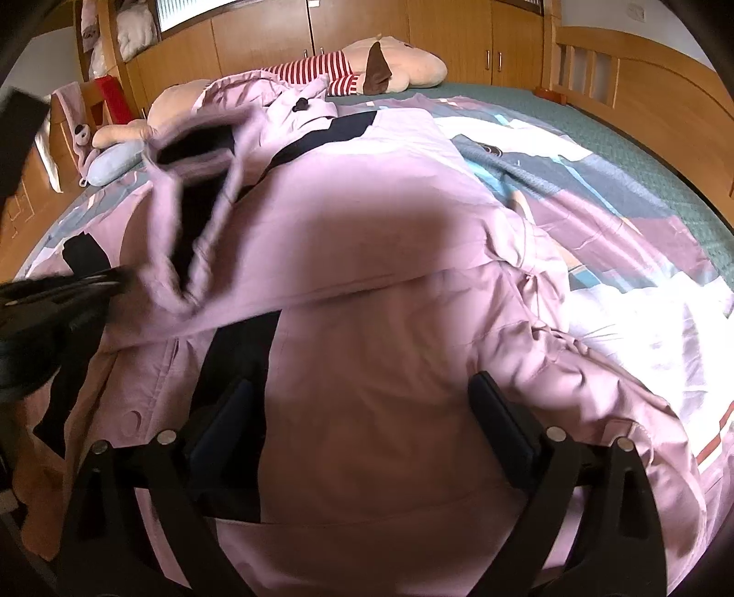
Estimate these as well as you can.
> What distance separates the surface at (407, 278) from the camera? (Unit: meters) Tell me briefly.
Estimated at 0.13 m.
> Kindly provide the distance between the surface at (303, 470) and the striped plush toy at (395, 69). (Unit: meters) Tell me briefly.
Best guess: 0.93 m.
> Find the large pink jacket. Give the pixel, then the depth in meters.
(367, 322), 0.12 m
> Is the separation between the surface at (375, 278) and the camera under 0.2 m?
yep
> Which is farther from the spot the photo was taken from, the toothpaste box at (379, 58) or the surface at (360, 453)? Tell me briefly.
This photo doesn't show any toothpaste box.
